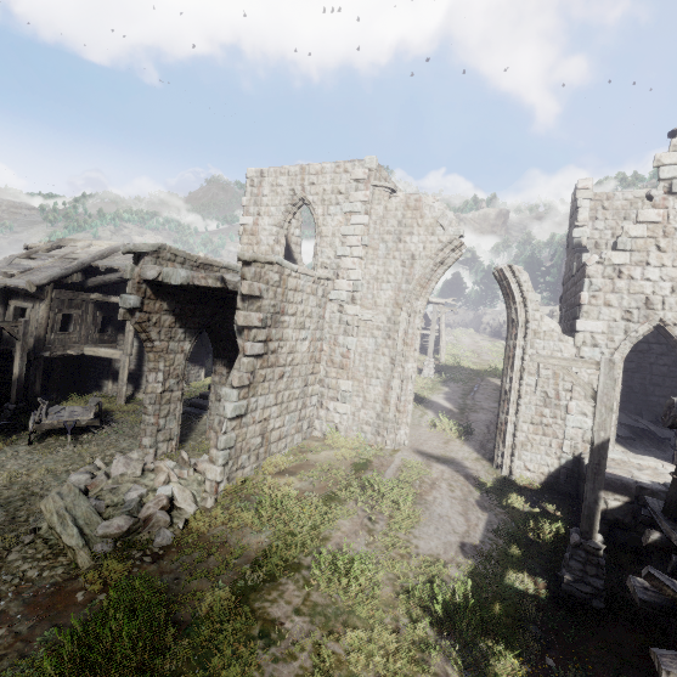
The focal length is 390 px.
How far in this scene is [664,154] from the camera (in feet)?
36.2

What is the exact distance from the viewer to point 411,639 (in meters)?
6.66

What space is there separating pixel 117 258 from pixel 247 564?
17991 mm

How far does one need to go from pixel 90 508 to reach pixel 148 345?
4666mm

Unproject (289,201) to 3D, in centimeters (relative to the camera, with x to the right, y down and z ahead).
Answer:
(-201, -568, 1579)

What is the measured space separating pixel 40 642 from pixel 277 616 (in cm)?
366

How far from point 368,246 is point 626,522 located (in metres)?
11.0

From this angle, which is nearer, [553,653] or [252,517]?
[553,653]

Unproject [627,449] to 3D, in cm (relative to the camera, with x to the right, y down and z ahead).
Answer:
(926, 351, 1266)

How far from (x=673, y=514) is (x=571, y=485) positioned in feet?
15.5

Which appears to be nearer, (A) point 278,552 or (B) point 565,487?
(A) point 278,552

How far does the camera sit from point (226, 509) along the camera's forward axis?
1010 centimetres

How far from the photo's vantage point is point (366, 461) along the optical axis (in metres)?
13.2

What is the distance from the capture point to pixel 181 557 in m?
8.34

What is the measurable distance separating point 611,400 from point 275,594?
735cm

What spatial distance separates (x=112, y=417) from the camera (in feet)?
55.5

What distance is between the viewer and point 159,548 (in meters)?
8.52

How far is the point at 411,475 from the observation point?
40.2 ft

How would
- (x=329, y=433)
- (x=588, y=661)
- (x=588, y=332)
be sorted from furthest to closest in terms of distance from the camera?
(x=329, y=433) > (x=588, y=332) > (x=588, y=661)

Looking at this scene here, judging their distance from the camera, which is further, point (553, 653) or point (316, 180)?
point (316, 180)

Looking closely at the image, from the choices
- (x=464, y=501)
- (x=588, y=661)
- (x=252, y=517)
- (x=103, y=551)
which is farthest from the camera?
(x=464, y=501)

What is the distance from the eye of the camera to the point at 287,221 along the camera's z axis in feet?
52.5

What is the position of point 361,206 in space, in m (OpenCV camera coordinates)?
(0.86, -5.01, 14.43)
